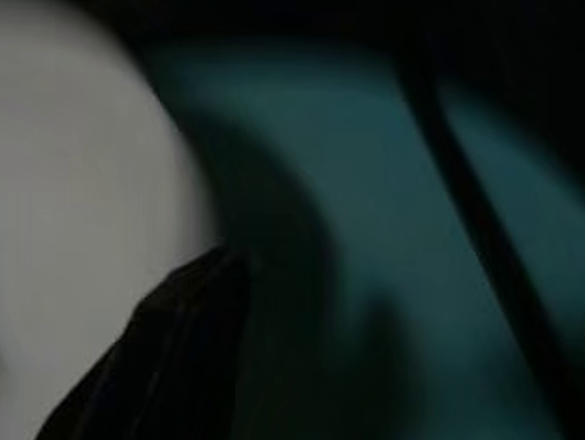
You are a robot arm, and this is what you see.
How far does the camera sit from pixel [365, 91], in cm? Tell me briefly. The camera is separated from pixel [365, 91] by 19.4 centimetres.
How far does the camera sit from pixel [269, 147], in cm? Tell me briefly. The camera is separated from pixel [269, 147] by 19.7 centimetres.
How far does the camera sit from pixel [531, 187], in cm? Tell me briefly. The camera is separated from pixel [531, 187] by 16.4 centimetres.
